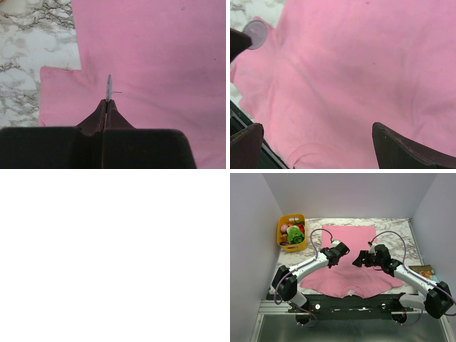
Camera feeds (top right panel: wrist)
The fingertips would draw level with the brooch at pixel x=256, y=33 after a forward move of 16.4 cm.
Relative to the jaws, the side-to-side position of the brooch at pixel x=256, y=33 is 8.8 cm to the left.
